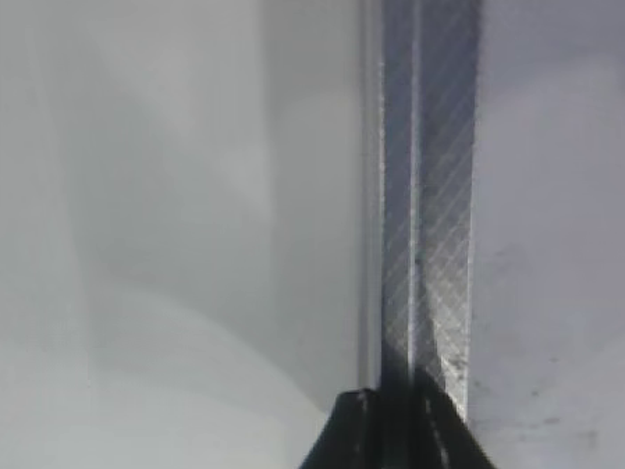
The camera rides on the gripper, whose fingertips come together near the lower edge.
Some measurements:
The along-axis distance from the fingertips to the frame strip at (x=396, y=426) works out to 1.0 centimetres.
